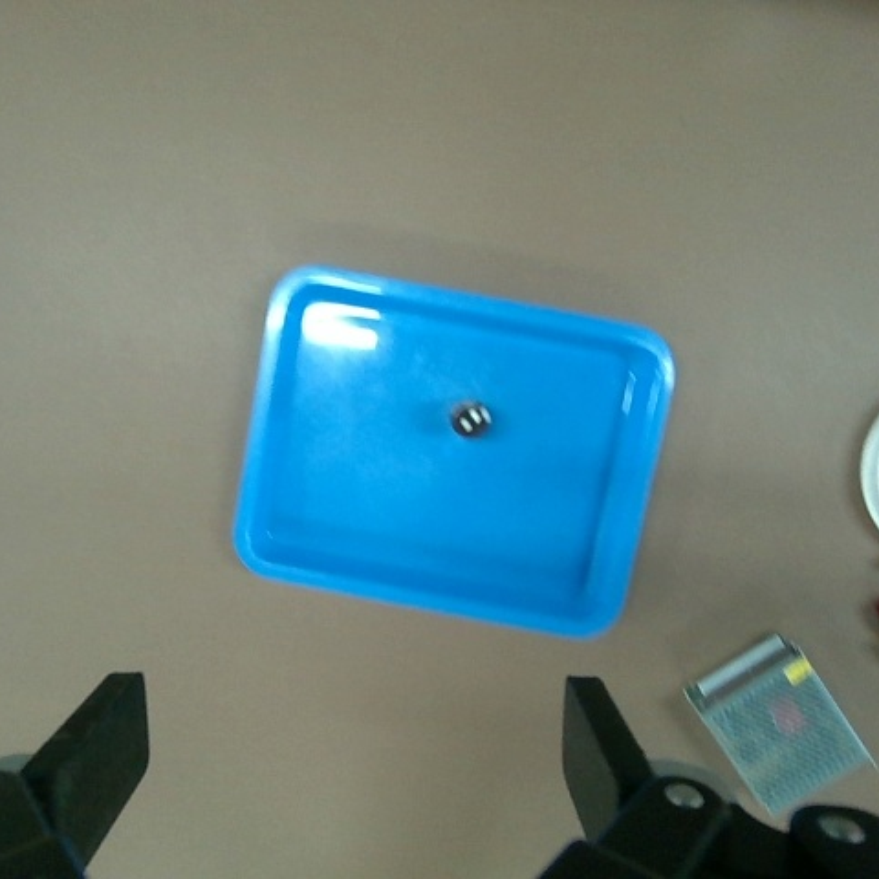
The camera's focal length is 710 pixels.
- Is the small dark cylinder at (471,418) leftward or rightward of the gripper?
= right
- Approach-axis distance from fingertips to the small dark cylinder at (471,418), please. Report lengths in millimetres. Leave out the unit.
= 404
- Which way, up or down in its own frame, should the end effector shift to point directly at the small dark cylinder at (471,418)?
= up
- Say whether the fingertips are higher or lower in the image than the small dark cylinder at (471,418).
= lower
